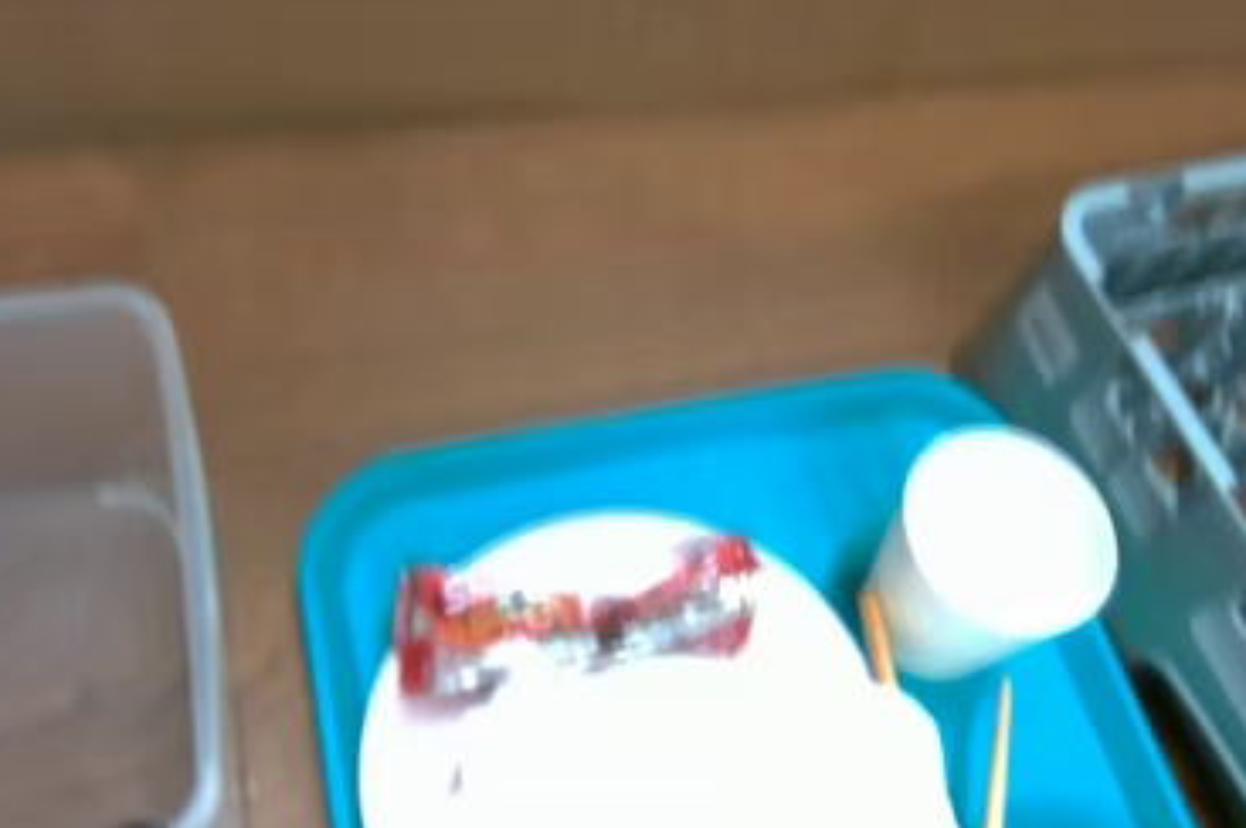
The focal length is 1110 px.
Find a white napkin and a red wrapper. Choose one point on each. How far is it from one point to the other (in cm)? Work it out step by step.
White napkin: at (697, 799), depth ~ 37.9 cm
Red wrapper: at (480, 632), depth ~ 36.9 cm
Gap across the image ~ 9.3 cm
Depth gap = 37.9 - 36.9 = 1.0 cm
Total distance = sqrt(gap across the image**2 + depth gap**2) = sqrt(9.3**2 + 1.0**2) = 9.4 cm
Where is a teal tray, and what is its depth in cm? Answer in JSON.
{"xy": [772, 463], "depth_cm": 47.6}
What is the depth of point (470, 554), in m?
0.43
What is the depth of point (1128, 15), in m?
0.59
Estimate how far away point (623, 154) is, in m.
0.55
